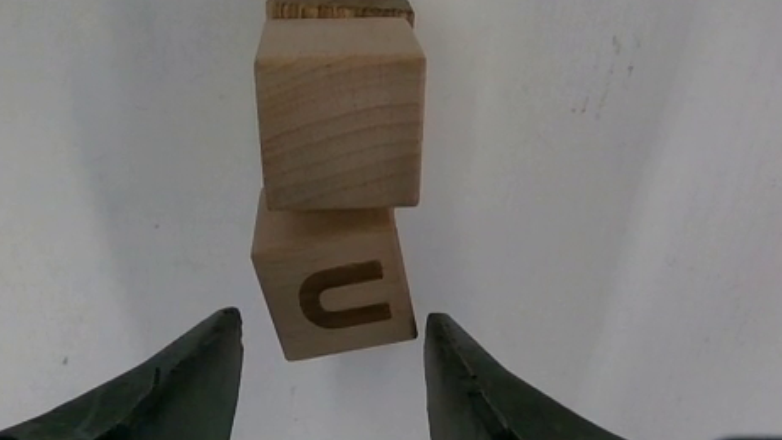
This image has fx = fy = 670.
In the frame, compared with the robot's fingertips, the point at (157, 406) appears lower.
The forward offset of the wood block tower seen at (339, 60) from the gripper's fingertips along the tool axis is 1.5 cm.
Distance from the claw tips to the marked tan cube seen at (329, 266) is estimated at 2.3 cm.
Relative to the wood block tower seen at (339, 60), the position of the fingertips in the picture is lower.
